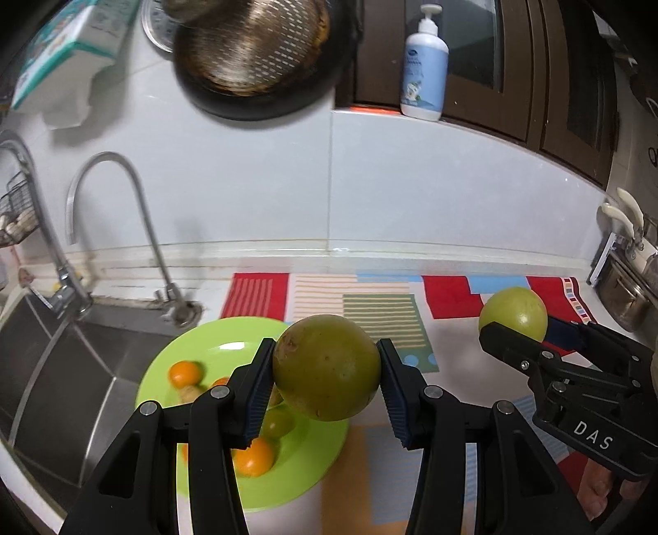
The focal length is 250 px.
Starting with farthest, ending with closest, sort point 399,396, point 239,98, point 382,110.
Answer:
1. point 382,110
2. point 239,98
3. point 399,396

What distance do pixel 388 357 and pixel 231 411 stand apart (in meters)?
0.062

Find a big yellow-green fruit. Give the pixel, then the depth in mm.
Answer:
(327, 366), 85 mm

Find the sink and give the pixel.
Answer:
[62,371]

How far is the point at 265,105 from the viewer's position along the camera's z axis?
23.1 centimetres

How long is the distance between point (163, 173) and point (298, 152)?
0.203 m

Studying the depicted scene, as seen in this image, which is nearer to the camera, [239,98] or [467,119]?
[239,98]

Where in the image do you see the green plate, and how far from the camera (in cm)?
[306,461], 17.1 cm

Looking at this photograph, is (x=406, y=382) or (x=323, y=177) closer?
(x=406, y=382)

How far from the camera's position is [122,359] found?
26.7 centimetres

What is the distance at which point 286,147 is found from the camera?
28.5 centimetres

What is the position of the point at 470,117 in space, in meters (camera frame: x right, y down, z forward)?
(0.237, -0.266, 0.300)

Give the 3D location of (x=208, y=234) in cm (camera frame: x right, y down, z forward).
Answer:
(-18.2, -7.0, 35.7)

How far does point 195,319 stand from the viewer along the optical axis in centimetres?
32.5

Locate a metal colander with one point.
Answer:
(251, 45)

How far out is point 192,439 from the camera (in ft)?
0.159

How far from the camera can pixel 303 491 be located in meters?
0.146

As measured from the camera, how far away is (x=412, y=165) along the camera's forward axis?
29.9cm

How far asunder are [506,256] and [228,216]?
1.572ft

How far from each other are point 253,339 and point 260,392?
209 mm

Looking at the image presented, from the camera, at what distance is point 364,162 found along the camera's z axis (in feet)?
0.981
